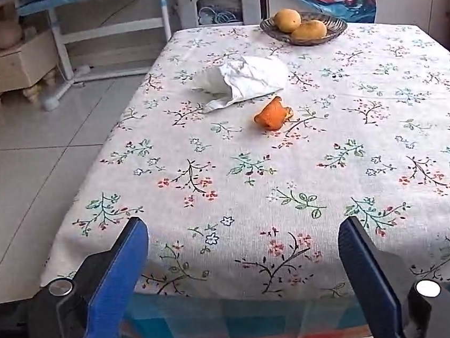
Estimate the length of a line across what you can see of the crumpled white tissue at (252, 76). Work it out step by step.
Real size ≈ 10.7 cm
Opposite edges: (202, 90), (286, 67)
Size in pixels = √((286 − 202)² + (90 − 67)²) = 87 px
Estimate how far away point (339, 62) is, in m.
0.449
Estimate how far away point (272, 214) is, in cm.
22.8
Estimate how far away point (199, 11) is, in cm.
134.9
